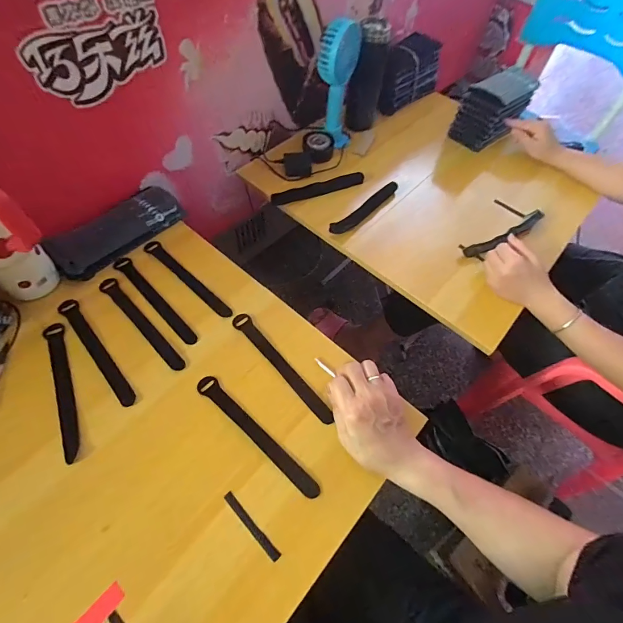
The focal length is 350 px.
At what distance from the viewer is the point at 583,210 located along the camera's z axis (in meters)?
0.734

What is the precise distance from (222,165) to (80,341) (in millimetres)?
458

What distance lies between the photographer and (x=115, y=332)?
0.489m

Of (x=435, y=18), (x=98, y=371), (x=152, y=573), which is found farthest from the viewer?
(x=435, y=18)

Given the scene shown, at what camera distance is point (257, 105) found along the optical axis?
2.291 feet

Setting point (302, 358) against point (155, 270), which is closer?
point (302, 358)

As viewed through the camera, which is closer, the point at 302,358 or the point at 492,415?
the point at 302,358

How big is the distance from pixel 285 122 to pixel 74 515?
0.785 m

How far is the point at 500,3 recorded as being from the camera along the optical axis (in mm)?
1183

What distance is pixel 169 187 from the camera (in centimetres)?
66.0

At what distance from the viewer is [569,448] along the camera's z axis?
991 mm

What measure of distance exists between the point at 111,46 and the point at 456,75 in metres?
1.531

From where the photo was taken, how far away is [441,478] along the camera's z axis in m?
0.378

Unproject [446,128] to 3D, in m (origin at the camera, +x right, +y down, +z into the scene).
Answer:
(0.314, -0.425, 0.817)

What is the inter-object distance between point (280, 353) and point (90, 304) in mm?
289

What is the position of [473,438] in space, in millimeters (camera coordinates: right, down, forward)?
(388, 303, 840)

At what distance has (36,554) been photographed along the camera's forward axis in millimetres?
360

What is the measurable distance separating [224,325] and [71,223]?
313 mm

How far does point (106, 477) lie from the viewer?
0.399 m

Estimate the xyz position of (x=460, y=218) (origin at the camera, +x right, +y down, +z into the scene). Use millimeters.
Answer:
(330, -206, 781)

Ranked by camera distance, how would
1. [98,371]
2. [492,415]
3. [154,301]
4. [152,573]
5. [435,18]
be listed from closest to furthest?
[152,573] < [98,371] < [154,301] < [492,415] < [435,18]

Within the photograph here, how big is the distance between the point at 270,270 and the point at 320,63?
24.40 inches

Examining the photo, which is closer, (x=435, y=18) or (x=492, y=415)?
(x=492, y=415)
